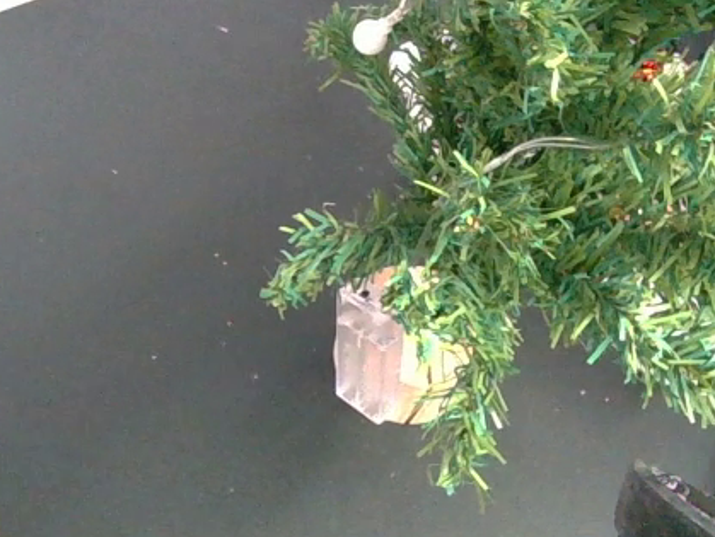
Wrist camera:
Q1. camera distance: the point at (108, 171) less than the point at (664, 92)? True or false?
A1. False.

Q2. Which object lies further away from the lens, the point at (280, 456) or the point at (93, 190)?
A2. The point at (93, 190).

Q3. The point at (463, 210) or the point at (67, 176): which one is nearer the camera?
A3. The point at (463, 210).

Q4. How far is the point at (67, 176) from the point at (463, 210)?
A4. 15 inches.

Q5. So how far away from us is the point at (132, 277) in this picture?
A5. 18 inches.

